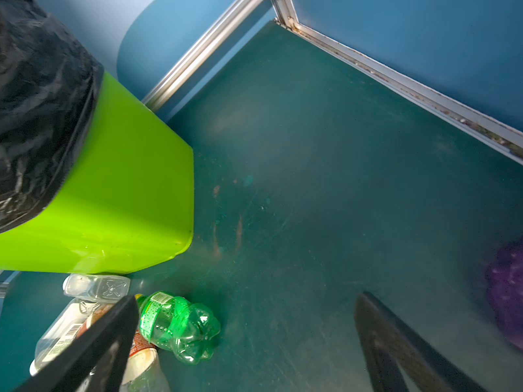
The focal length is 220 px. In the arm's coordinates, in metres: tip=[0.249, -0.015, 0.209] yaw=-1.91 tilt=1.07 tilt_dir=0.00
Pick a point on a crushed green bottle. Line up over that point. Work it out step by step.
Crushed green bottle: at (179, 325)
Where the gripper would land: (329, 307)
Error right in the image ≈ -0.172 m
Error up in the image ≈ -0.017 m
Image right, in the arm's axes = (cos(yaw), sin(yaw)) = (cos(-1.91), sin(-1.91)) = (-0.333, -0.943)
Image up, in the arm's axes = (-sin(yaw), cos(yaw)) = (0.943, -0.333)
Move = error right · image right + error up · image up = -0.172 · (-0.333, -0.943) + (-0.017) · (0.943, -0.333) = (0.041, 0.168) m
Goal = tip + move = (0.249, -0.015) + (0.041, 0.168) = (0.290, 0.153) m
Distance to move = √(0.041² + 0.168²) = 0.173 m
Lined up to begin with (within 0.02 m)? 0.173 ≥ 0.02, so no
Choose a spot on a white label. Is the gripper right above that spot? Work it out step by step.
White label: at (160, 297)
Where the gripper would land: (329, 307)
Error right in the image ≈ -0.224 m
Error up in the image ≈ 0.014 m
Image right, in the arm's axes = (cos(yaw), sin(yaw)) = (cos(-1.91), sin(-1.91)) = (-0.333, -0.943)
Image up, in the arm's axes = (-sin(yaw), cos(yaw)) = (0.943, -0.333)
Move = error right · image right + error up · image up = -0.224 · (-0.333, -0.943) + 0.014 · (0.943, -0.333) = (0.088, 0.207) m
Goal = tip + move = (0.249, -0.015) + (0.088, 0.207) = (0.337, 0.192) m
Distance to move = √(0.088² + 0.207²) = 0.225 m
Lined up (within 0.02 m)? 0.225 ≥ 0.02, so no
